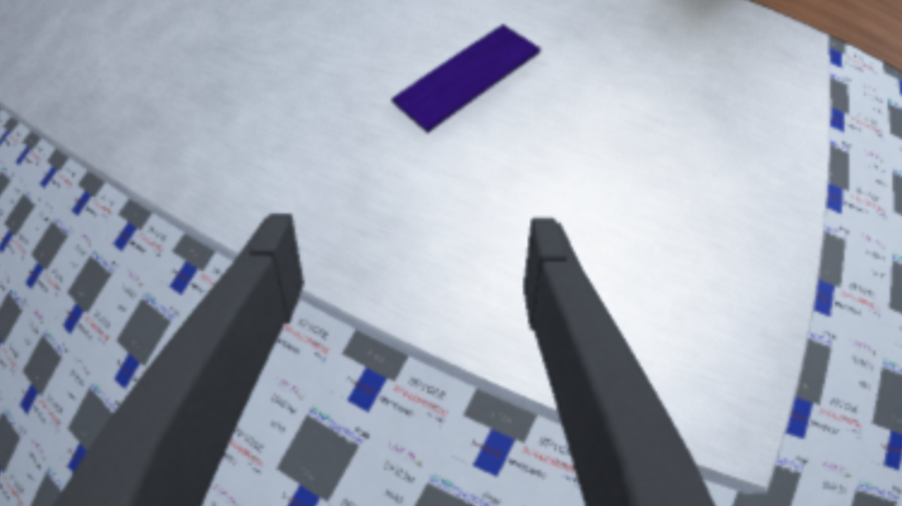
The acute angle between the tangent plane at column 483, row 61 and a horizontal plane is 0 deg.
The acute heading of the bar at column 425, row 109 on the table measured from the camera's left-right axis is 40 deg.
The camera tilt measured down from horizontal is 64 deg.
